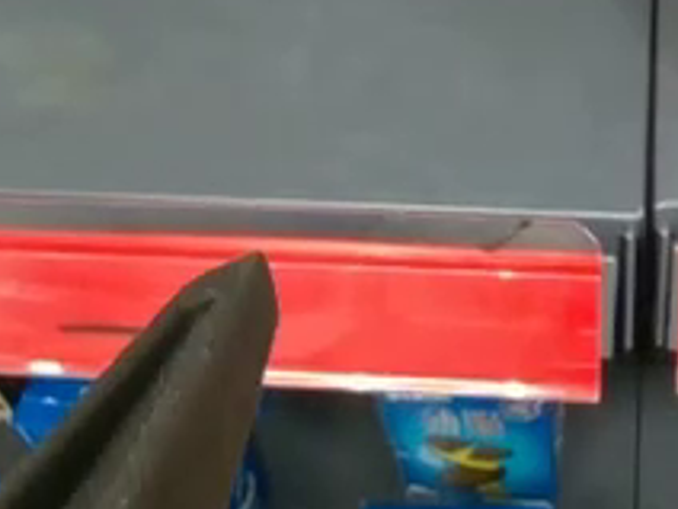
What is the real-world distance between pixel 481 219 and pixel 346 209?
0.109 ft

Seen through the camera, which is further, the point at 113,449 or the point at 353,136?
the point at 353,136

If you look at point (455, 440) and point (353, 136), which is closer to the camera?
point (353, 136)

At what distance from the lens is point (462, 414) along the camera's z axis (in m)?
0.56

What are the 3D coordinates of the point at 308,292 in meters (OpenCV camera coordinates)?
(-0.006, 0.010, 0.268)

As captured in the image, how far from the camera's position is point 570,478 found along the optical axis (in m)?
0.62

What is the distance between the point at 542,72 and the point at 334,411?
1.331 feet

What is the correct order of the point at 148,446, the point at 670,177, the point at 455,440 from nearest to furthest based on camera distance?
the point at 148,446 → the point at 670,177 → the point at 455,440

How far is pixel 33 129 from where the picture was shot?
304 mm

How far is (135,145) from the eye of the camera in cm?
29.3

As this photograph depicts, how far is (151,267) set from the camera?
277 mm

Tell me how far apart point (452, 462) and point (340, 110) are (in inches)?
13.47

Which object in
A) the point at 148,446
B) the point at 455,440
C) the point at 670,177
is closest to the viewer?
the point at 148,446

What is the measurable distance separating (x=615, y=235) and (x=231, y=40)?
0.418ft

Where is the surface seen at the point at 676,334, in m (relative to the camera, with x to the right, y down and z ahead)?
(0.082, 0.019, 0.246)

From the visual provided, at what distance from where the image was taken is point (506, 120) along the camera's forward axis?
0.27 m

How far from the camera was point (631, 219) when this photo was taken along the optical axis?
0.24 meters

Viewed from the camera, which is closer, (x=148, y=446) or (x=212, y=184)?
(x=148, y=446)

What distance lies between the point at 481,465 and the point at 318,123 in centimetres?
34.3

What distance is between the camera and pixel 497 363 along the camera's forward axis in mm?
262

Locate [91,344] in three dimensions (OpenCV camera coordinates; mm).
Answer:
(-61, 24, 293)

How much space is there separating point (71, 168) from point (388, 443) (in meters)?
0.38

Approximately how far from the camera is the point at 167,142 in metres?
0.29
